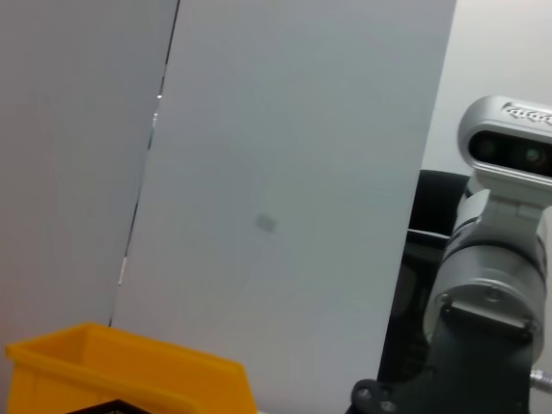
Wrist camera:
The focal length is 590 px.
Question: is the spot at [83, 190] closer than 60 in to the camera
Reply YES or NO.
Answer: YES.

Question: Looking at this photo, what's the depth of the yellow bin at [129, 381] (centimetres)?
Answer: 49.1 cm.

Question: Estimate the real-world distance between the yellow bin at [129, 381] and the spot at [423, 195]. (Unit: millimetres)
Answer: 1399 mm.

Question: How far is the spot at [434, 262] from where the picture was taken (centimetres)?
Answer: 175.2 cm.

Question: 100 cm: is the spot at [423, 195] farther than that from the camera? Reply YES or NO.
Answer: YES.

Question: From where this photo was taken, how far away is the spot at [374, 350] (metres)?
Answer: 0.833 m.

